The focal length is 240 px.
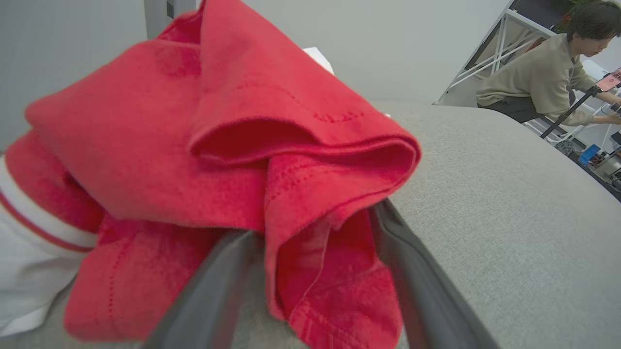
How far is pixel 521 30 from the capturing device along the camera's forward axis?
173.5 cm

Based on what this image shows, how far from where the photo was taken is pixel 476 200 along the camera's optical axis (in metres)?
0.272

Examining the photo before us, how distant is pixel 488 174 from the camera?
32.9 centimetres

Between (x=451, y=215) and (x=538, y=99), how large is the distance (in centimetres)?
172.8

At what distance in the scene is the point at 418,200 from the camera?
0.241m

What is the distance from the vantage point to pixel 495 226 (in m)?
0.248

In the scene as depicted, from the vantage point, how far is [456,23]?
70.8 centimetres

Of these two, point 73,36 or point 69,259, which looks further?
point 73,36

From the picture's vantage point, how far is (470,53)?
32.24 inches

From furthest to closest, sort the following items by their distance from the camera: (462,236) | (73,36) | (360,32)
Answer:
(360,32) > (73,36) > (462,236)

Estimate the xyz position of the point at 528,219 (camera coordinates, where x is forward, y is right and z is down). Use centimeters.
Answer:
(27.8, 26.3, 3.3)

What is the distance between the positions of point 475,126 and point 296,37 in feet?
1.468

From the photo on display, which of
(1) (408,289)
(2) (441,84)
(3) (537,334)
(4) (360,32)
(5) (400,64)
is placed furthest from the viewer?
(2) (441,84)

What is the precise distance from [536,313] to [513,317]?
3.0 centimetres

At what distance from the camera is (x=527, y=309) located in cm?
18.4

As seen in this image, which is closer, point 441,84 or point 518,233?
point 518,233

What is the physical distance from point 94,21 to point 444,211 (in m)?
0.616

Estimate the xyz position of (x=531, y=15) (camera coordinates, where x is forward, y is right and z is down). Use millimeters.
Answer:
(1653, 1648, -1329)

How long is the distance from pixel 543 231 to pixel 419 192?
0.554 ft

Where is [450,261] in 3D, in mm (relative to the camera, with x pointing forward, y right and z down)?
(196, 116, 58)

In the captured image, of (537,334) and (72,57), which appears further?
(72,57)

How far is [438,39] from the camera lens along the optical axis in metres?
0.725

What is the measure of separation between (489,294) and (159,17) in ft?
2.078
